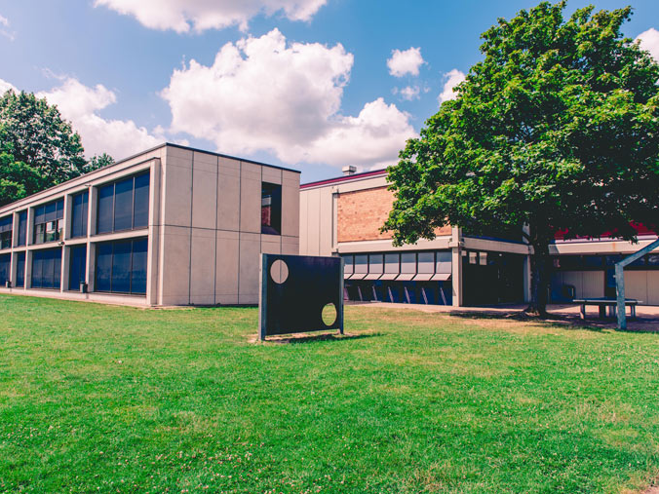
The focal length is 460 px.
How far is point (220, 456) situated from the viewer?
4166 mm

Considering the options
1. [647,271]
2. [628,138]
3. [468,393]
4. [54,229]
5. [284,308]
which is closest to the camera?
[468,393]

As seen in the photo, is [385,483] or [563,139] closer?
[385,483]

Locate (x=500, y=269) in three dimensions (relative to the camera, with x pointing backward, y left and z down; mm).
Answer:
(-29708, -10862, 1428)

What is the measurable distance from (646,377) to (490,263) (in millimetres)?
21172

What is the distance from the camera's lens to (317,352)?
9.73 metres

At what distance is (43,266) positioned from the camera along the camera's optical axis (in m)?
35.4

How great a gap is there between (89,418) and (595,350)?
10.4 m

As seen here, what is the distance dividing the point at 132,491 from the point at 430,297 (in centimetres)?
2435

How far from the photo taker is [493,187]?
16.2 meters

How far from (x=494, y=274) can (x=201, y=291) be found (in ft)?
57.9

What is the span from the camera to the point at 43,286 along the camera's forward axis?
3512cm

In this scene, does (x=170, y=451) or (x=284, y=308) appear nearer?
(x=170, y=451)

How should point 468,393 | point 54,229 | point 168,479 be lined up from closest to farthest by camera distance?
1. point 168,479
2. point 468,393
3. point 54,229

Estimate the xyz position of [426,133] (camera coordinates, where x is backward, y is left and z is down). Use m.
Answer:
(-19.80, -4.12, -4.86)

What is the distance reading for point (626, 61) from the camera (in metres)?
16.3

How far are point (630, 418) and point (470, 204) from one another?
11182 millimetres

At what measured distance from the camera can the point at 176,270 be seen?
23.4 m

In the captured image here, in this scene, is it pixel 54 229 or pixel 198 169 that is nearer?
pixel 198 169

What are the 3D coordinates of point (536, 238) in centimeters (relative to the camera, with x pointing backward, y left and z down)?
(-1860, -822, -35)

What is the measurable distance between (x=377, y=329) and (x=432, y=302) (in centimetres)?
1334

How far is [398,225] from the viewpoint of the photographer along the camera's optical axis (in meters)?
19.6

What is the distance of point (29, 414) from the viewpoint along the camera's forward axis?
5.09 m
